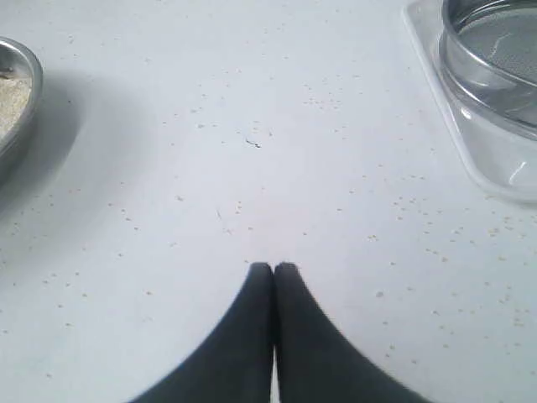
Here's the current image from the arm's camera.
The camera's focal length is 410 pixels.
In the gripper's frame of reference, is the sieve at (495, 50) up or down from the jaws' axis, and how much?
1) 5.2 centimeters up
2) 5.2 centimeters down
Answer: 1
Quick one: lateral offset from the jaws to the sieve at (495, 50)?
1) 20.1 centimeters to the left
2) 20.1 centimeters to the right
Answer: 2
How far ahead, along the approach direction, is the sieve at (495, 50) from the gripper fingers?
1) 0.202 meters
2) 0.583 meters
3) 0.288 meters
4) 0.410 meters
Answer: 3
